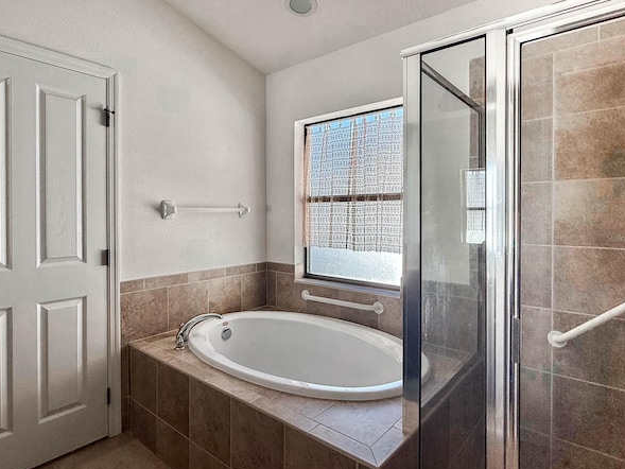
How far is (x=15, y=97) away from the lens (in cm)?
169

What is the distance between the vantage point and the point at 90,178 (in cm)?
194

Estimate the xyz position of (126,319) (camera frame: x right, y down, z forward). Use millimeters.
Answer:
(-1069, 491, 2098)

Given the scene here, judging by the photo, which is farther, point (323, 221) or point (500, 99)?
point (323, 221)

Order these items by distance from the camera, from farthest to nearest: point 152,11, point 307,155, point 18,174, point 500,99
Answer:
point 307,155 > point 152,11 > point 18,174 > point 500,99

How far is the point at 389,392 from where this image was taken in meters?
1.52

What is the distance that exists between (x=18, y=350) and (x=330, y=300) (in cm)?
173

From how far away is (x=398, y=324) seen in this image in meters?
2.27

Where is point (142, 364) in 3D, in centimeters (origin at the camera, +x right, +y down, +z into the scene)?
(-93, 71, 200)

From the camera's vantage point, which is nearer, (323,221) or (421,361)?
(421,361)

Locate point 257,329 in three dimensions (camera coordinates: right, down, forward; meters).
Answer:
(-0.38, 0.66, 2.53)

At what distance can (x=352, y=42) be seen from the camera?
2.42 meters

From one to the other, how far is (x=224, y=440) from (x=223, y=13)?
2.39 m

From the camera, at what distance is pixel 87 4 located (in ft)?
6.31

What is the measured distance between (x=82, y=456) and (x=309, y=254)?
184 cm

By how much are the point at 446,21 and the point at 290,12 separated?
0.90 m

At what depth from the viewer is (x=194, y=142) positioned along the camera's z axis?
8.06 ft

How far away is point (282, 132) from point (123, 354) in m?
1.89

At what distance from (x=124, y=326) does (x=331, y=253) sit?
1.45 metres

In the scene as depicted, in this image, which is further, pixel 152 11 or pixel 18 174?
pixel 152 11

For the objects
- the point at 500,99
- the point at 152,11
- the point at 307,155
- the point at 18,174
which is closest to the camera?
the point at 500,99

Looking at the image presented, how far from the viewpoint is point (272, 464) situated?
53.0 inches

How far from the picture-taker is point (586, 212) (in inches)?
60.4
